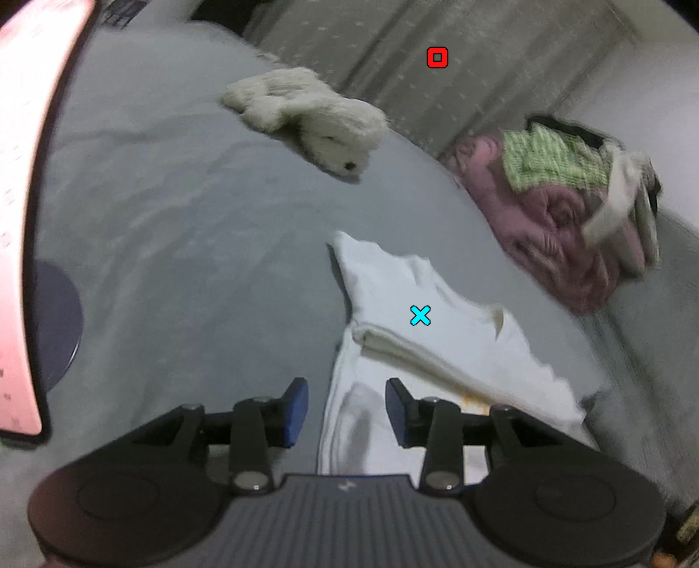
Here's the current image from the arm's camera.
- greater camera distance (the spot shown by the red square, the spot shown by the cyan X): the spot shown by the red square
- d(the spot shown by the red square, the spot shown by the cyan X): 227.6cm
